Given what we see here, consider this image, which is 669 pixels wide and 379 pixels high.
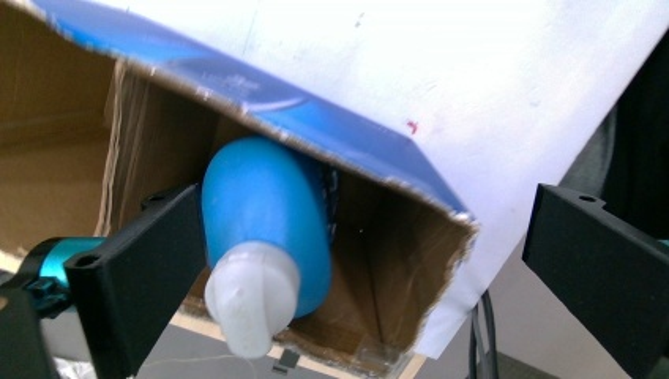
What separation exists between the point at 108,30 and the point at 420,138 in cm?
22.8

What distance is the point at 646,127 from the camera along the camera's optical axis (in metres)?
0.349

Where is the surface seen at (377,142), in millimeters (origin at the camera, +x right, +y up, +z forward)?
(25, 27, 197)

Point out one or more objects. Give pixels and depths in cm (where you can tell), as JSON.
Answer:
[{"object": "box", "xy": [355, 133]}, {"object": "bottle", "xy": [262, 213], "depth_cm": 13.1}]

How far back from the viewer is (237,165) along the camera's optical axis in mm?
139

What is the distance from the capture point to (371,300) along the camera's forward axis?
226 mm

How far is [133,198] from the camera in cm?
16.1

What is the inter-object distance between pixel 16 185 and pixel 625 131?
520 millimetres

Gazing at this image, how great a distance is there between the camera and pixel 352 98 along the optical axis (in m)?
0.284

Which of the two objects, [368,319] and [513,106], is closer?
[368,319]

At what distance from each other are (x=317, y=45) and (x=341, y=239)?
15.9 centimetres

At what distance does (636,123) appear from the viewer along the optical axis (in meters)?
0.356

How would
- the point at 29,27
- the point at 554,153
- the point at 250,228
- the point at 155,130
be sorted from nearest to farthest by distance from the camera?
the point at 250,228
the point at 155,130
the point at 29,27
the point at 554,153

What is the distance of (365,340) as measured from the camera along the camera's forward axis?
19.0 centimetres

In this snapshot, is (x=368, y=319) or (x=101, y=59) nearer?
(x=368, y=319)

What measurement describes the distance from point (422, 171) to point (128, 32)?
0.165 meters

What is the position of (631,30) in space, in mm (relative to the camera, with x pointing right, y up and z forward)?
(231, 123, 264)

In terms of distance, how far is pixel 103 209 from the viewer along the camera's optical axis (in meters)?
0.139
